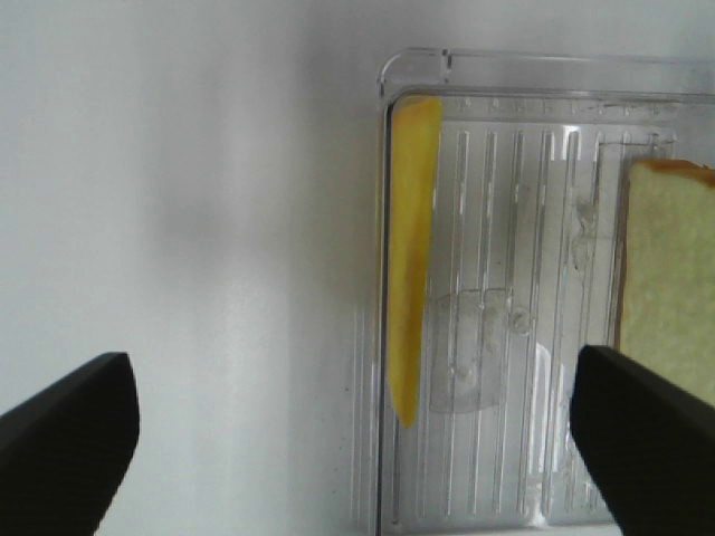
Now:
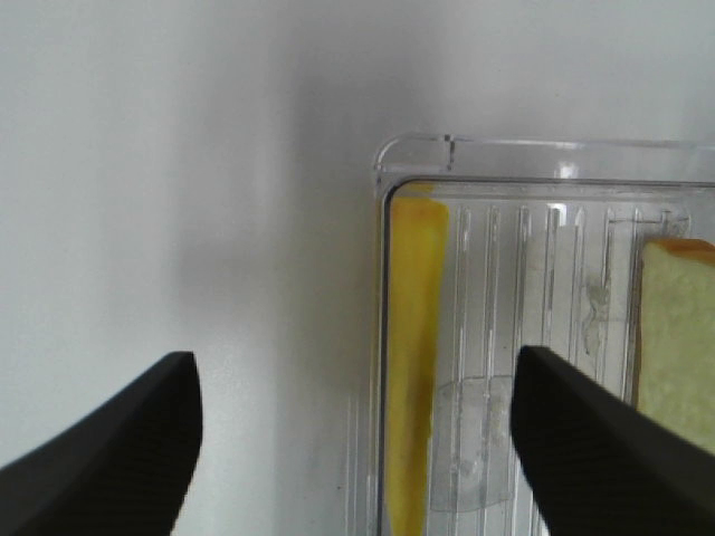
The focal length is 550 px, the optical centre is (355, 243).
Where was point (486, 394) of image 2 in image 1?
[481, 306]
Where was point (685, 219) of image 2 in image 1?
[671, 142]
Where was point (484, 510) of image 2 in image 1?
[478, 412]
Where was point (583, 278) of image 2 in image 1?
[574, 197]
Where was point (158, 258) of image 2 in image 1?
[178, 176]
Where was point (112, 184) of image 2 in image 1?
[134, 106]
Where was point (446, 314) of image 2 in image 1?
[445, 231]
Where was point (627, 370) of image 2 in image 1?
[613, 283]
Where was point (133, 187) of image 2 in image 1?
[153, 108]
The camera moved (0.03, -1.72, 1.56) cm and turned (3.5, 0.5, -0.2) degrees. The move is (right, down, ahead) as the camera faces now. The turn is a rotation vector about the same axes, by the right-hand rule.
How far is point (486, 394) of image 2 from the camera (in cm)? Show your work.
Same point in image 1: (481, 306)
Lens distortion: small
Corrected for the turn = (481, 306) rotated by (-3.5, -0.5, 0.2) degrees = (477, 341)
Disparity in y = 341 − 394 = -53 px
Pixels from centre = 341 − 243 = 98 px
Depth = (focal length × move down − pixels from centre × move ahead) / disparity = (550 × (-1.72) − 98 × 1.56) / (-53) = (-946 − 152.88) / (-53) = -1098.88 / (-53) = 20.7 cm
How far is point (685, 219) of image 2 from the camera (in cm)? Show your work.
Same point in image 1: (671, 142)
Lens distortion: small
Corrected for the turn = (671, 142) rotated by (-3.5, -0.5, 0.2) degrees = (662, 178)
Disparity in y = 178 − 219 = -41 px
Pixels from centre = 178 − 243 = -65 px
Depth = (focal length × move down − pixels from centre × move ahead) / disparity = (550 × (-1.72) − (-65) × 1.56) / (-41) = (-946 − (-101.4)) / (-41) = -844.6 / (-41) = 20.6 cm
